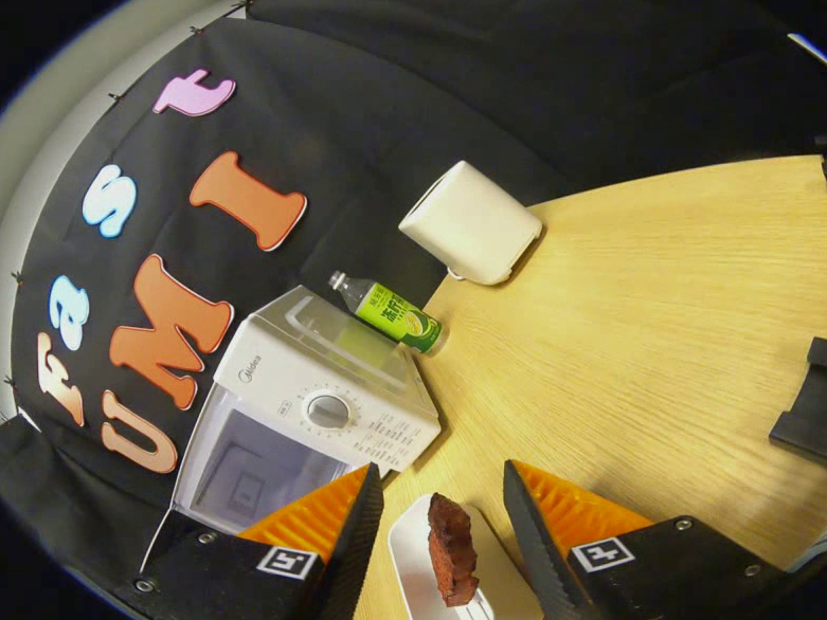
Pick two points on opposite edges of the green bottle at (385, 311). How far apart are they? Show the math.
True size: about 18.6 cm
Opposite edges: (331, 276), (435, 343)
Size in pixels = sqrt((435 - 331)^2 + (343 - 276)^2) = 124 px
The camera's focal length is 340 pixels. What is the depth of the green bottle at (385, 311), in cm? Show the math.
Distance from the camera = focal length * true size / size in pixels = 340 * 18.6 / 124 = 51.0 cm
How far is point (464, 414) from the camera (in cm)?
34.0
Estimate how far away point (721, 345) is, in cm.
14.0
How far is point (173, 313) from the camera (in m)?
0.637
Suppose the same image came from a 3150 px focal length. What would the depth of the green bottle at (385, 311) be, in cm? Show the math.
Distance from the camera = focal length * true size / size in pixels = 3150 * 18.6 / 124 = 472.5 cm
